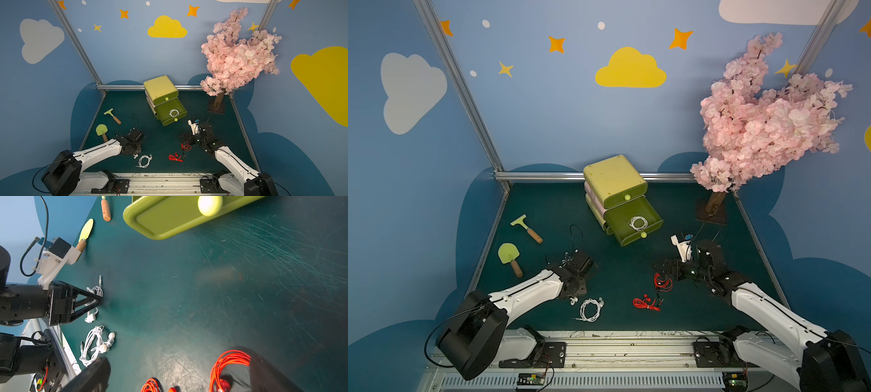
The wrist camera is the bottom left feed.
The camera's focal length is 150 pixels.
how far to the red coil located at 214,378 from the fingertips Straight-line range from the fingertips to the red coil located at 214,378: 11.0 cm.
